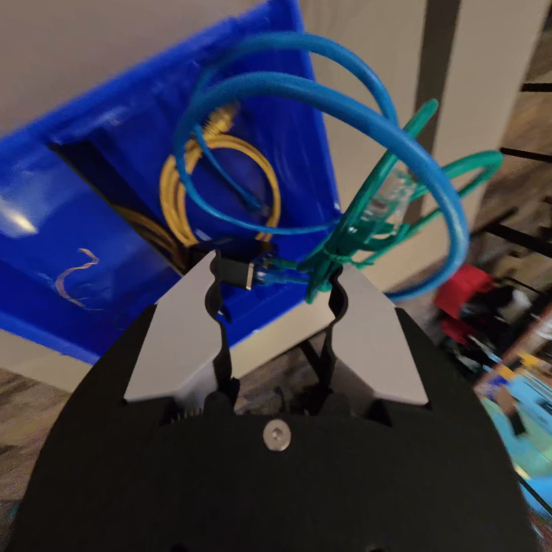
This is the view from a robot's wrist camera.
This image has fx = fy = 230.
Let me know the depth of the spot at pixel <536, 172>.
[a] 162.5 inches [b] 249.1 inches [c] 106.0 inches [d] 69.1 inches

[d] 69.1 inches

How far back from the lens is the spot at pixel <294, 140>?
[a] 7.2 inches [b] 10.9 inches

[a] 7.2 inches

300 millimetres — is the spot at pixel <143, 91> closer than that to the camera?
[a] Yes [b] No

[a] Yes

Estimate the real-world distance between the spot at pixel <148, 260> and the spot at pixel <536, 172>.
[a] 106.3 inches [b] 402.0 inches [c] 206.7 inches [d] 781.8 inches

[a] 106.3 inches

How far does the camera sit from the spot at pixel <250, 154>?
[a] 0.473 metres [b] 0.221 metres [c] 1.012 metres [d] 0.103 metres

[b] 0.221 metres

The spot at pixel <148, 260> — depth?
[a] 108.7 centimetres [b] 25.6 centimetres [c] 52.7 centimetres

[b] 25.6 centimetres

